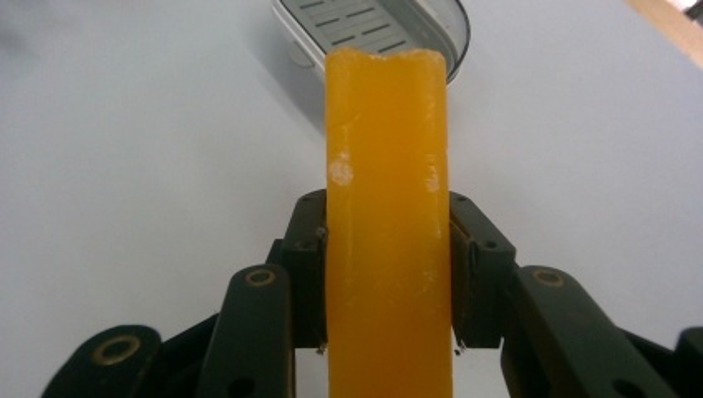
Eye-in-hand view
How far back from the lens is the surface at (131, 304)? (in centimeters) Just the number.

20.8

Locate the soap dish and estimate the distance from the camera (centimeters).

(377, 29), 20.8 centimetres

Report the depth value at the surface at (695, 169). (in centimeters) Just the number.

24.5

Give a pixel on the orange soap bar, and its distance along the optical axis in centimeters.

(387, 206), 8.7 centimetres

